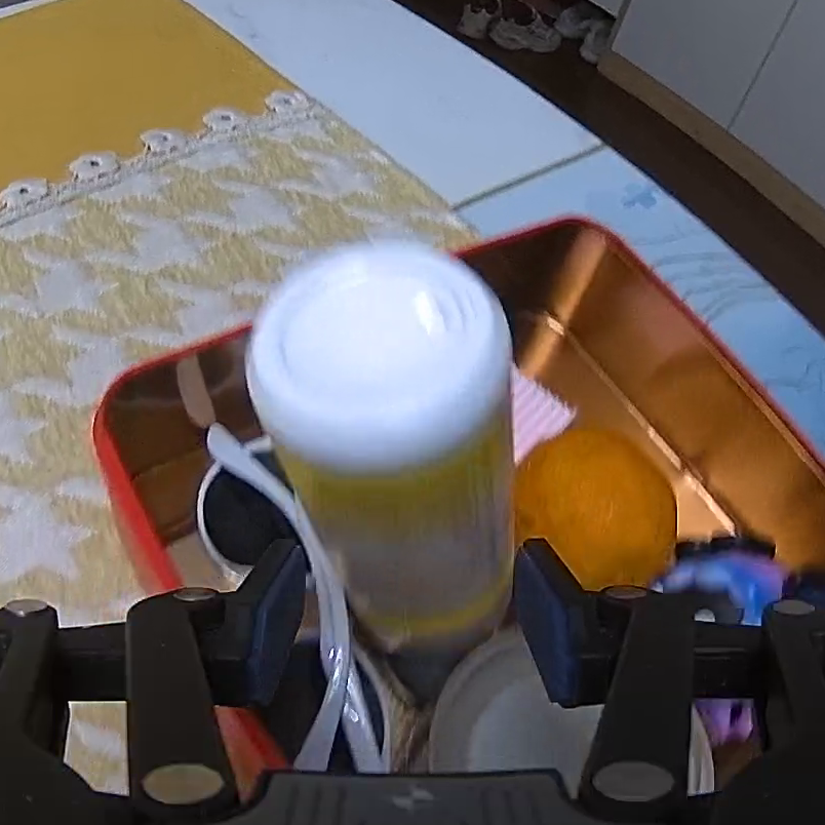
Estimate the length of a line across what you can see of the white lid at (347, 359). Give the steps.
Physical size ≈ 4.1 cm
Opposite edges: (246, 369), (510, 345)
Size in pixels = √((510 - 246)² + (369 - 345)²) = 265 px
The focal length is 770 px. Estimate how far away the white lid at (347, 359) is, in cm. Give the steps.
Depth = focal length · physical size / size in pixels = 770 · 4.1 / 265 = 11.9 cm
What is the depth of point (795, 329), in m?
0.355
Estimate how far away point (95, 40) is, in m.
0.374
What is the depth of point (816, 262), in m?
1.691
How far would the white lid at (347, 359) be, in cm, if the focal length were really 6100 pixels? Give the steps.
Depth = focal length · physical size / size in pixels = 6100 · 4.1 / 265 = 94.4 cm
